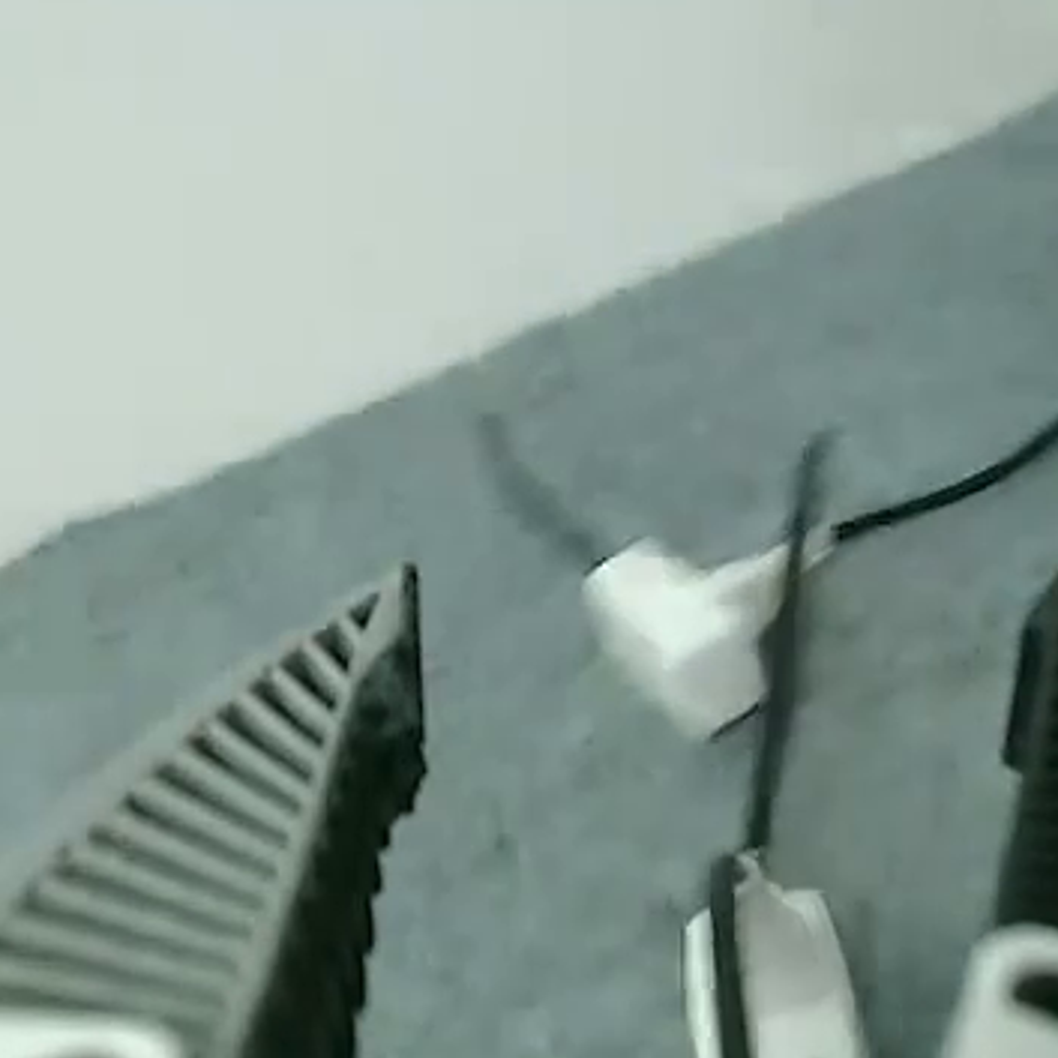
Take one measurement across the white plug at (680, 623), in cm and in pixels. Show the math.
Real size ≈ 4.0 cm
Edge pixels: (676, 723), (684, 561)
Size in pixels = √((684 − 676)² + (723 − 561)²) = 162 px
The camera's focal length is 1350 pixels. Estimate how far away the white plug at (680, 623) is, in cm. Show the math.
Distance from the camera = focal length × real size / size in pixels = 1350 × 4.0 / 162 = 33.3 cm
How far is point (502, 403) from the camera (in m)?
0.486
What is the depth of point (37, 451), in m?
0.484
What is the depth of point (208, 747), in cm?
9.7
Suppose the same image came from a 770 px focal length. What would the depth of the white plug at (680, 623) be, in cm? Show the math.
Distance from the camera = focal length × real size / size in pixels = 770 × 4.0 / 162 = 19.0 cm
